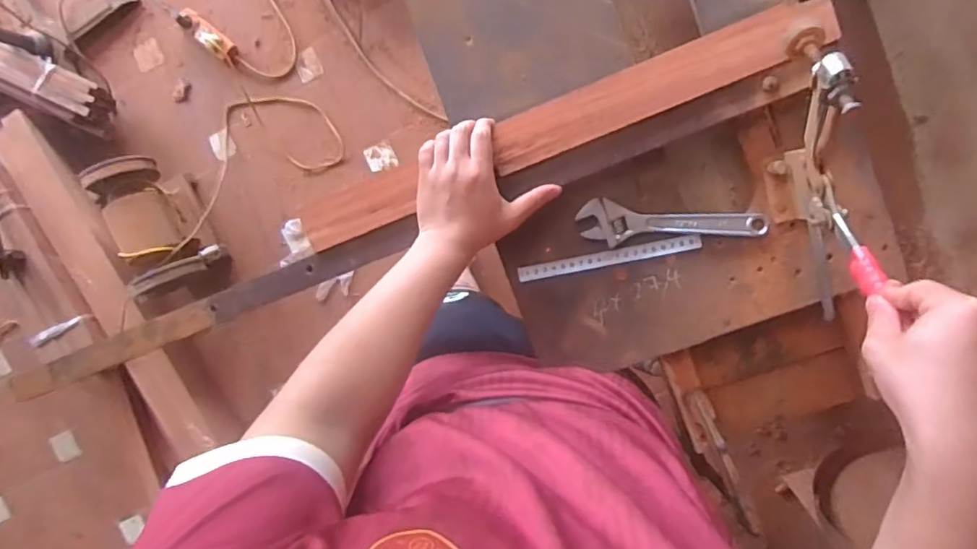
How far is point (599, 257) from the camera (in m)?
0.63
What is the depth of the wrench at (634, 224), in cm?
62.0
